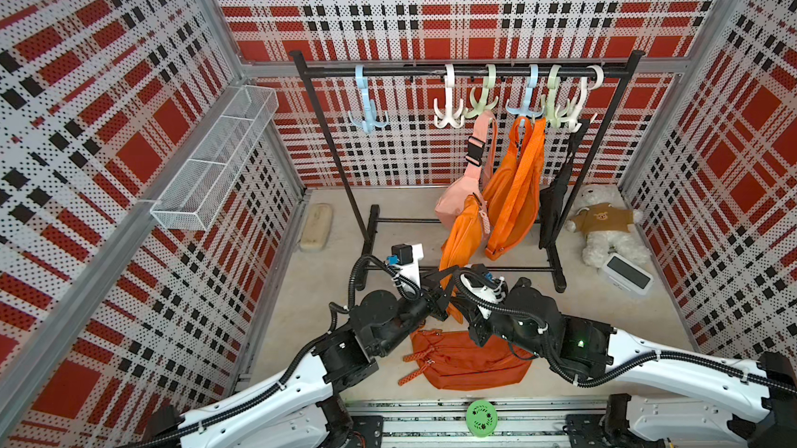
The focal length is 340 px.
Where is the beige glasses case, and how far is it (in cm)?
(318, 224), 108.9 cm
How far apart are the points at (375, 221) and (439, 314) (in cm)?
59.4
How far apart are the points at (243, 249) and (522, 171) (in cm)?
77.7
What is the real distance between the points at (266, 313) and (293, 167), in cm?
50.4
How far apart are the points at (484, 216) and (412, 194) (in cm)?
49.0
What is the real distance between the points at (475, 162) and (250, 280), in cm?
71.9
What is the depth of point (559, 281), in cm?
96.9
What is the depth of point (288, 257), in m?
1.078
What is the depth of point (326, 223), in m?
1.109
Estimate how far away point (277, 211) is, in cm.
114.7
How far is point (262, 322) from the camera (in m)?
0.941
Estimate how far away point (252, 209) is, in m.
0.991
